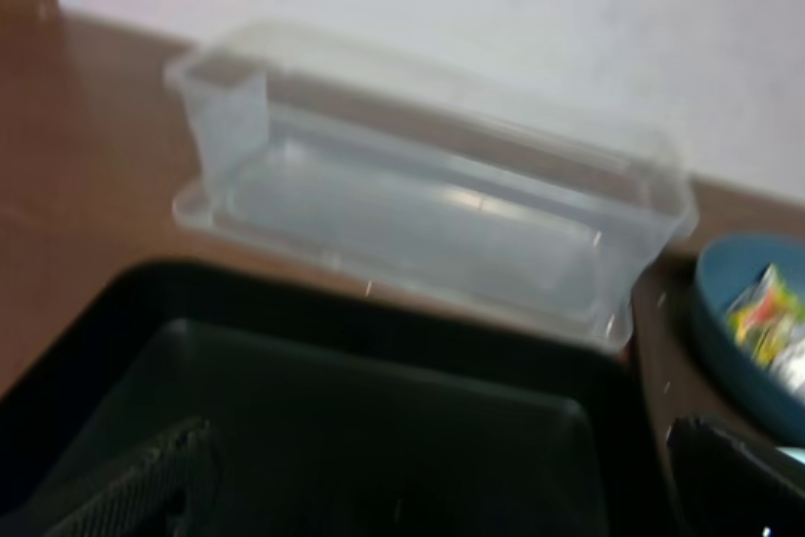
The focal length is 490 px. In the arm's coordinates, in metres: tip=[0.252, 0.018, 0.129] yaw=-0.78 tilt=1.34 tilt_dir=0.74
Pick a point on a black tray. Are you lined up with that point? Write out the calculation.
Black tray: pixel (407, 422)
Going straight down, the gripper lands: below the image
Error right in the image ≈ 0.013 m
Error up in the image ≈ 0.091 m
Image right, in the arm's axes = (cos(yaw), sin(yaw)) = (cos(-0.78), sin(-0.78)) = (0.711, -0.703)
Image up, in the arm's axes = (-sin(yaw), cos(yaw)) = (0.703, 0.711)
Move = error right × image right + error up × image up = 0.013 × (0.711, -0.703) + 0.091 × (0.703, 0.711) = (0.073, 0.056) m
Target = tip + move = (0.252, 0.018) + (0.073, 0.056) = (0.325, 0.074) m
Distance to move = √(0.073² + 0.056²) = 0.092 m
Lined up (within 0.02 m)? 0.092 ≥ 0.02, so no
